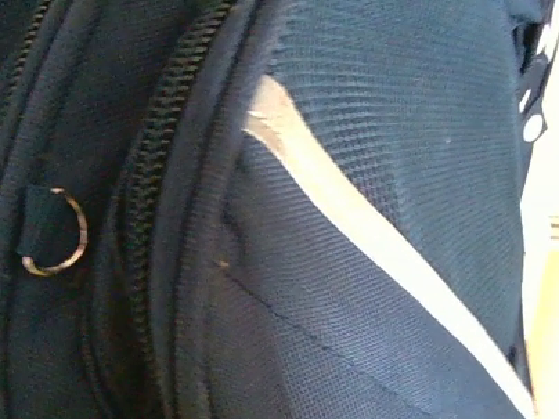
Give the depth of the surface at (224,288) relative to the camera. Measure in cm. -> Around 8.3 cm
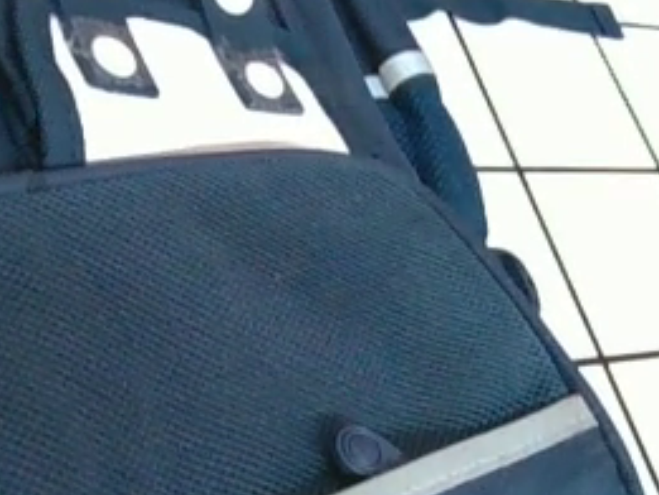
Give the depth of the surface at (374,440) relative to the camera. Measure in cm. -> Around 24.0 cm
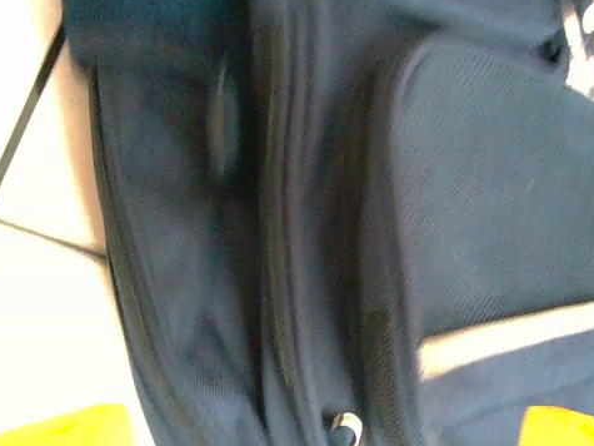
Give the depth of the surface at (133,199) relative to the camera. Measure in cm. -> Around 16.8 cm
